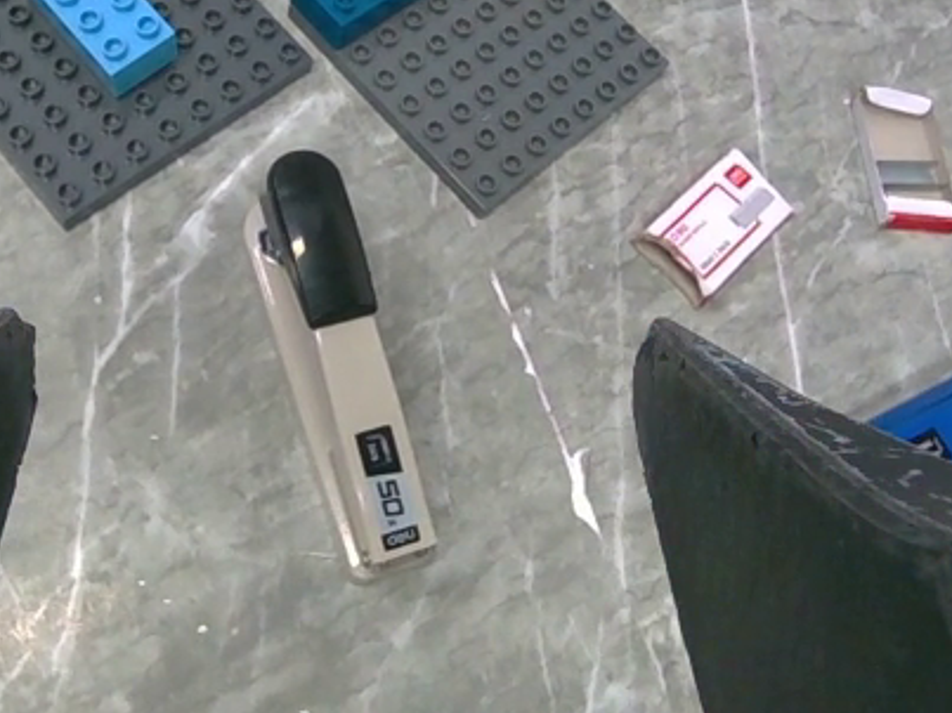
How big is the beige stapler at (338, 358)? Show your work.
Actual size ≈ 14.5 cm
Opposite edges: (279, 159), (400, 568)
Size in pixels = √((400 - 279)² + (568 - 159)²) = 427 px
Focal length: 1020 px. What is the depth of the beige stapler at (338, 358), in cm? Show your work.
Distance = focal length × actual size / size in pixels = 1020 × 14.5 / 427 = 34.6 cm
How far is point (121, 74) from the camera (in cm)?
40.4
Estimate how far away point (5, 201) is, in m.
0.40
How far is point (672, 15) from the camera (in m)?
0.50
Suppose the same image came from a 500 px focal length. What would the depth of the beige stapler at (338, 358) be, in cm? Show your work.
Distance = focal length × actual size / size in pixels = 500 × 14.5 / 427 = 17.0 cm
